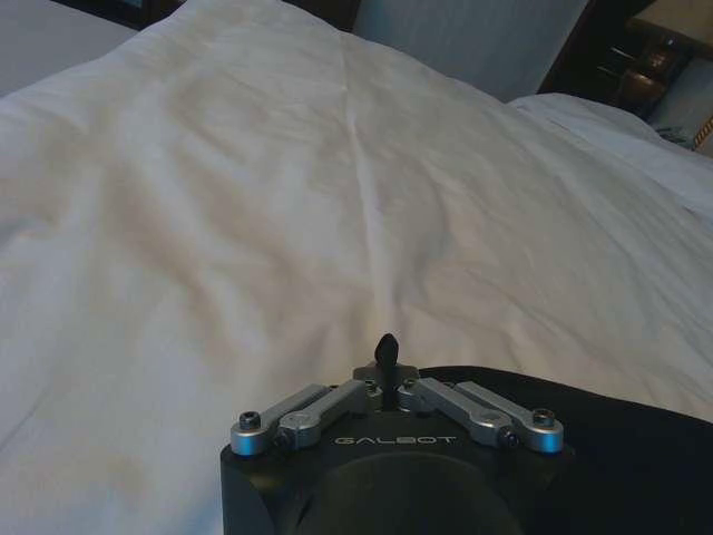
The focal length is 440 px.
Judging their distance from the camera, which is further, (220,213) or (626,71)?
(626,71)

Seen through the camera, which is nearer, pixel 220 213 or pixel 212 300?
pixel 212 300

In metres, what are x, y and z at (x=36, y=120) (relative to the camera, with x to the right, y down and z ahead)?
(-0.223, -0.106, 0.302)

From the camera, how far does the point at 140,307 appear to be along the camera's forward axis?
0.205 m

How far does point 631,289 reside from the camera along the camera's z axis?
47.1cm

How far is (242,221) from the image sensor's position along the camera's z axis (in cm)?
29.3

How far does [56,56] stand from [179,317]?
35.69 inches

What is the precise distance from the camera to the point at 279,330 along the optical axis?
8.78 inches

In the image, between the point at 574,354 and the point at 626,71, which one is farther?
the point at 626,71

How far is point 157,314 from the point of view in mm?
205

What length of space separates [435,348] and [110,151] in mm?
259

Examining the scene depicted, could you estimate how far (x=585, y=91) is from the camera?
3213 mm

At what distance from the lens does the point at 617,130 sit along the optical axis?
116.1 cm

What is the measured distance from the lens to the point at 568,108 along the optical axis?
53.34 inches

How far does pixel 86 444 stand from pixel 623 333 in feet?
1.335

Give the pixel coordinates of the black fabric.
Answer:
(634, 456)

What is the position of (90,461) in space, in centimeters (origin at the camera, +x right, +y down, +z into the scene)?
(-9.1, 6.4, 14.9)

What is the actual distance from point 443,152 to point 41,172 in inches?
18.28
